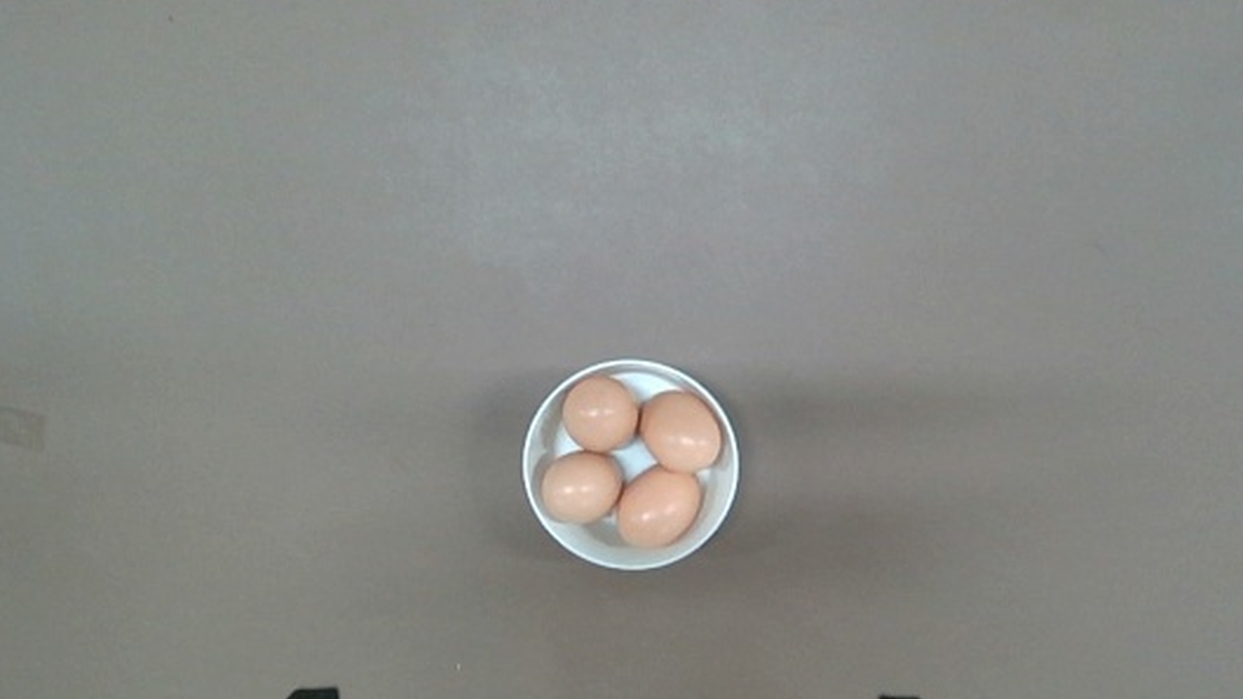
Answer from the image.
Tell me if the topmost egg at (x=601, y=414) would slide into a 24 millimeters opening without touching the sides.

no

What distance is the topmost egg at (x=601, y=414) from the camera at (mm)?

493 millimeters

